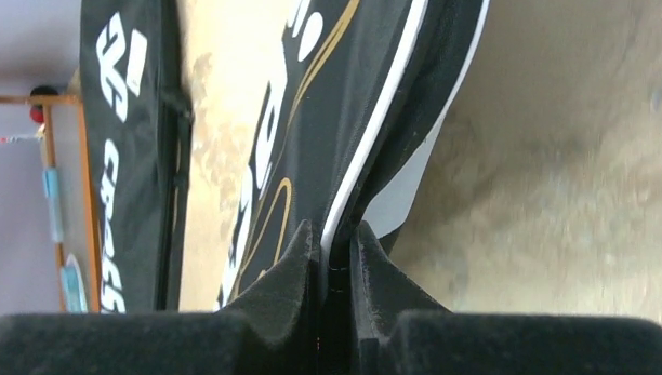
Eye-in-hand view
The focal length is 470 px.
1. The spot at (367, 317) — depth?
7.4 centimetres, roughly.
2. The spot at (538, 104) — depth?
22.2 centimetres, roughly.
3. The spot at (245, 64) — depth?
38.5 centimetres, roughly.
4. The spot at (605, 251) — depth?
20.9 centimetres, roughly.
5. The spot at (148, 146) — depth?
47.9 centimetres, roughly.
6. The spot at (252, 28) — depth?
37.4 centimetres, roughly.
